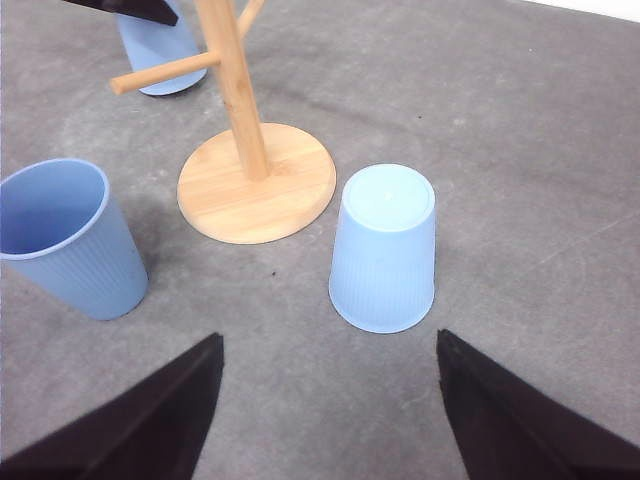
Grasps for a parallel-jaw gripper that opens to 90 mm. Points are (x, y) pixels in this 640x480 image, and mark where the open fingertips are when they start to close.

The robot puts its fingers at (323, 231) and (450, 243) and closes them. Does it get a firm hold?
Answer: Yes

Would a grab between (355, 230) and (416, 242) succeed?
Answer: No

